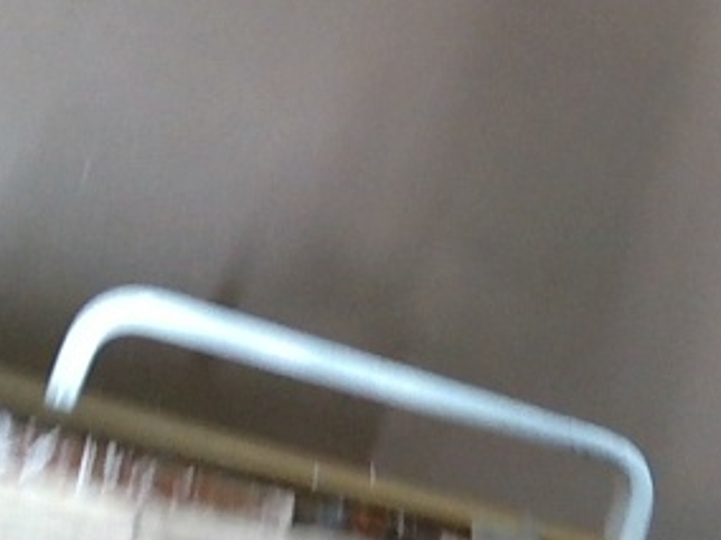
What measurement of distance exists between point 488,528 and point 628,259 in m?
0.210

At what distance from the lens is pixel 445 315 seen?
1.385 feet

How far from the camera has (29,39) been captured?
396 millimetres

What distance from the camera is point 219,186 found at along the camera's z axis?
40.7 centimetres

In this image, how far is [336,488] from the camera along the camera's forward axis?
256mm

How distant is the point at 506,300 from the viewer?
42.6cm

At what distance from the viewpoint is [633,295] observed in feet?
1.428

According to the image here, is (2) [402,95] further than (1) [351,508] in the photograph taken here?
Yes

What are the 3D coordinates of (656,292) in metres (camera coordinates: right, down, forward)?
(0.135, 0.010, 0.437)

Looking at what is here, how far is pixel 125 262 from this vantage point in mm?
402

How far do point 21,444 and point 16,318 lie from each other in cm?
18.6

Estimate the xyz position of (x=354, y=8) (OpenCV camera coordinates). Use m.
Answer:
(-0.002, -0.109, 0.415)

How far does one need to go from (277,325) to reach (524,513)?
136 millimetres

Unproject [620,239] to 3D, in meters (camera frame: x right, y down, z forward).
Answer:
(0.118, -0.014, 0.434)

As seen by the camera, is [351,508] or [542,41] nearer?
[351,508]

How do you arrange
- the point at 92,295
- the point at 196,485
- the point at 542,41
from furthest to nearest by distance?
1. the point at 542,41
2. the point at 92,295
3. the point at 196,485

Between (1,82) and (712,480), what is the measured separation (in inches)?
13.71

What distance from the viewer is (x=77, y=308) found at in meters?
0.400

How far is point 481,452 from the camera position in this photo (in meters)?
0.425

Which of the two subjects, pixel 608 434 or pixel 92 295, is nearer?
pixel 92 295

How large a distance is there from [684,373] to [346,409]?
15.6cm

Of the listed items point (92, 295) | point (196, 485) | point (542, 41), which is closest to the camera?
point (196, 485)

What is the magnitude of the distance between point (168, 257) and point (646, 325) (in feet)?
0.689
